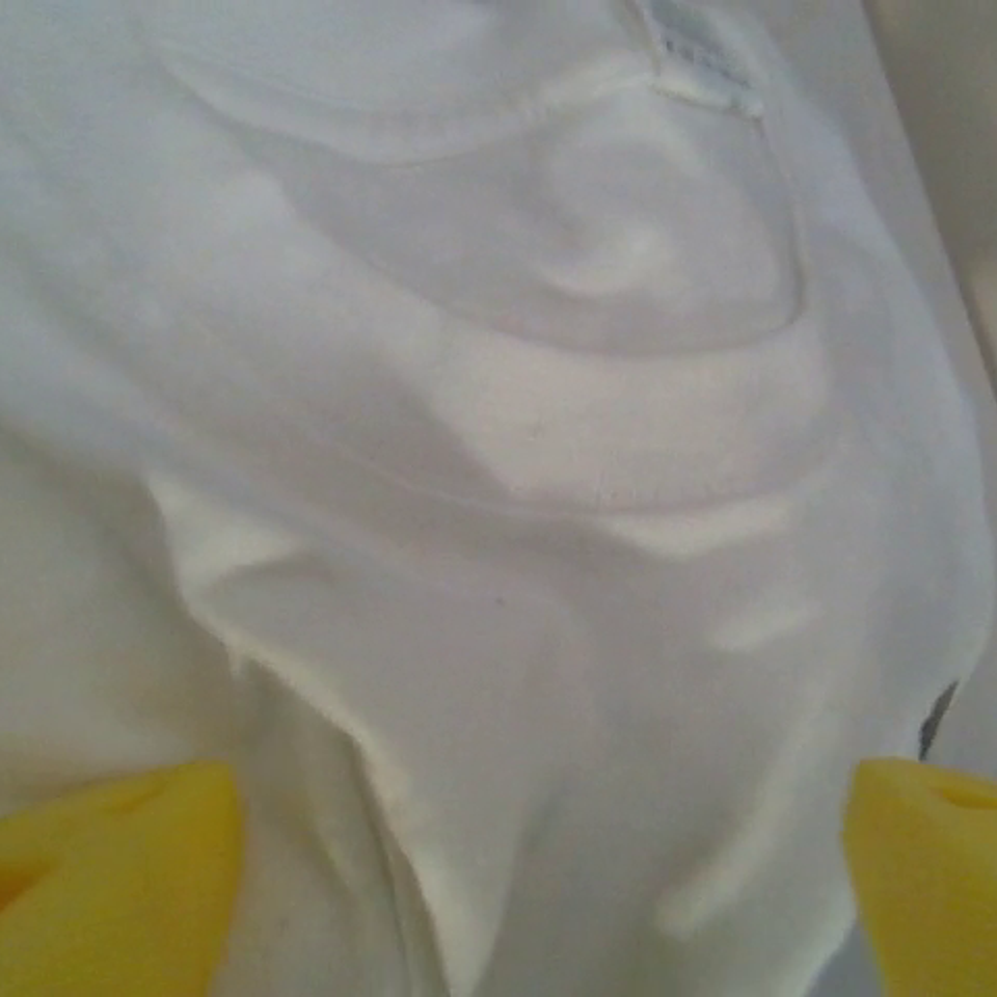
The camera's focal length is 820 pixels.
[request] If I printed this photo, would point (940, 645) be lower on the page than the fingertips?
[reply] no
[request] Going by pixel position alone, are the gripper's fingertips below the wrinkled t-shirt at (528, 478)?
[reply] yes
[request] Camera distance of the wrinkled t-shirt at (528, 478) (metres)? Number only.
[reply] 0.160
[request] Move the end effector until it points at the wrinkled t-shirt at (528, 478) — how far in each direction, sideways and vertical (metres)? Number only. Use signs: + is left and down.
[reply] 0.002, -0.006
